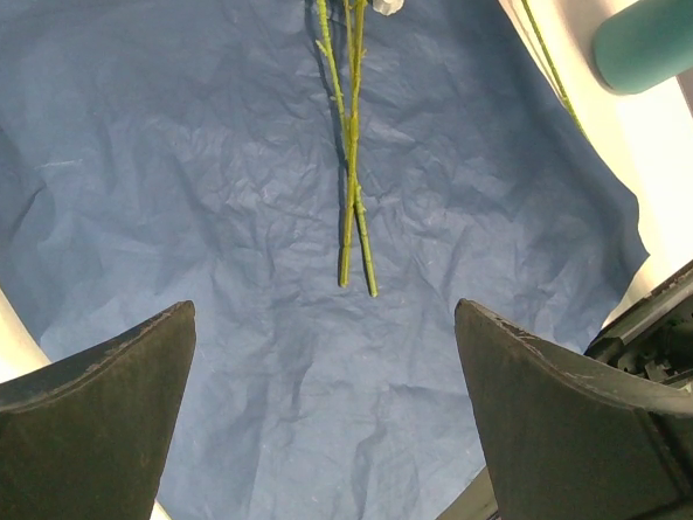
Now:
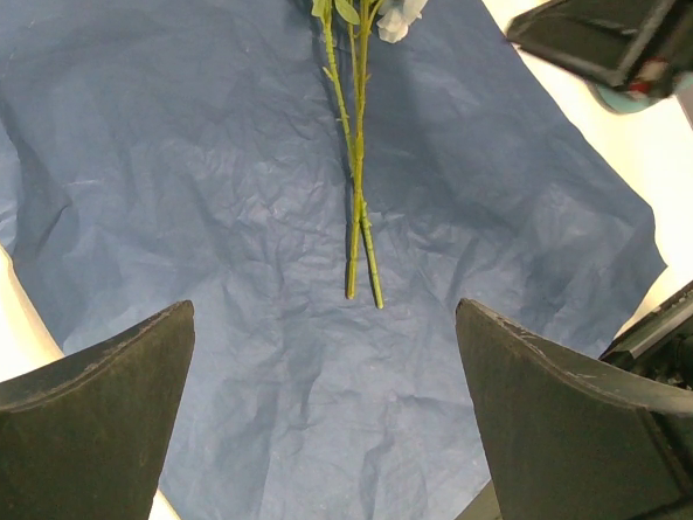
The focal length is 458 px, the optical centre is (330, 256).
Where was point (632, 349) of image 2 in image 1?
[623, 336]
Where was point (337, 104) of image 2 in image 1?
[331, 81]
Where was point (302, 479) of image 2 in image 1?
[293, 472]
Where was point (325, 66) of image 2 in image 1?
[318, 39]
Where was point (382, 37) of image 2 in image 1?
[377, 9]
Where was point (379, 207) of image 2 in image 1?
[374, 191]
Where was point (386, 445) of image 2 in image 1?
[378, 436]
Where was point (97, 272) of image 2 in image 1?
[76, 261]
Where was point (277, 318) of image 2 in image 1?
[267, 307]
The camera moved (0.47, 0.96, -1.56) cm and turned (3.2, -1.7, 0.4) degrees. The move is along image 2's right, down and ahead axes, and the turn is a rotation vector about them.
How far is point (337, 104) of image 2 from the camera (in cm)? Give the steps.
Same point in image 1: (331, 81)
Lens distortion: small
With the camera's turn undone = (331, 81) rotated by (-3.2, 1.7, -0.4) degrees = (343, 110)
Shift in x = 343 - 337 = 6 px, too small to triangulate
Estimated depth: about 42.0 cm
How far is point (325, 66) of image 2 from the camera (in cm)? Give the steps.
Same point in image 1: (318, 39)
Lens distortion: small
With the camera's turn undone = (318, 39) rotated by (-3.2, 1.7, -0.4) degrees = (330, 70)
Shift in x = 330 - 325 = 5 px, too small to triangulate
Estimated depth: about 42.3 cm
